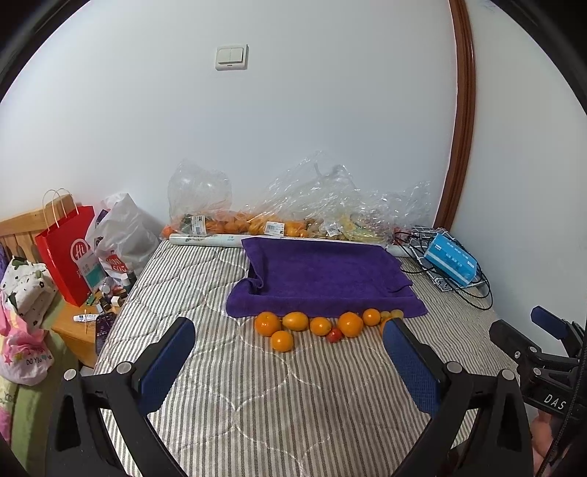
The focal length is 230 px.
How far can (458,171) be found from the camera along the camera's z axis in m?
0.619

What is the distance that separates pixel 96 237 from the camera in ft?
1.506

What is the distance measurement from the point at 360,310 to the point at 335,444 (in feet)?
0.796

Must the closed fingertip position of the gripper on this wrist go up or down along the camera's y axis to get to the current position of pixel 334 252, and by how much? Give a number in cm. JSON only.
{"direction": "up", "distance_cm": 4.1}

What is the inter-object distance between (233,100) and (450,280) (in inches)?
30.23

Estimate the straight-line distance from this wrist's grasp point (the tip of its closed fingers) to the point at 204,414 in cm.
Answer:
22.3

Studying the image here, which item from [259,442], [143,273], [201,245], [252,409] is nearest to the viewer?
[259,442]

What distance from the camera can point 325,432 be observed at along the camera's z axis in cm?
21.8

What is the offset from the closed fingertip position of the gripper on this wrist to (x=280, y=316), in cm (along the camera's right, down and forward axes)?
(-1.6, 7.2, 25.5)

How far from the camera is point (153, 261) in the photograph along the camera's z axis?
0.486 m

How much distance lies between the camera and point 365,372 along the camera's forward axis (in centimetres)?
29.8

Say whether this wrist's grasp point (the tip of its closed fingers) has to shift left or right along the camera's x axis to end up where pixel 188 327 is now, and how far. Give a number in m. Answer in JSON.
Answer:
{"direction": "left", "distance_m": 0.049}

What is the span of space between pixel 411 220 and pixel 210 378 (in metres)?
0.733

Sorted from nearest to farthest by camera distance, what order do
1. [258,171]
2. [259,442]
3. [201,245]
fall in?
[259,442] < [201,245] < [258,171]

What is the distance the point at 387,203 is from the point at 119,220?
2.480 feet

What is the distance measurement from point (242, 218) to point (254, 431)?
542 millimetres

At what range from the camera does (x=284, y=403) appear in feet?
0.828

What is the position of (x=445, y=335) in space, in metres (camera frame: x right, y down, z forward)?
(0.319, 0.164, 0.359)

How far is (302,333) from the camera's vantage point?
361 millimetres

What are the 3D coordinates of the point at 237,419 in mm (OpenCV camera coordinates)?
(-67, 209, 225)

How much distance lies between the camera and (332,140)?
591mm

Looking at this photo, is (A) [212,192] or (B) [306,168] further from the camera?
(B) [306,168]

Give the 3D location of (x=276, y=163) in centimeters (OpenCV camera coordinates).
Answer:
(-3.8, -26.4, 61.6)

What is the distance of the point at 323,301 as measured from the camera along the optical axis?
38.0 cm

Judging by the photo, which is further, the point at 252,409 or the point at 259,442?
the point at 252,409

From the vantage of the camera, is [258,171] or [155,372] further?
[258,171]

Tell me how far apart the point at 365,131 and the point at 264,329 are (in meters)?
0.610
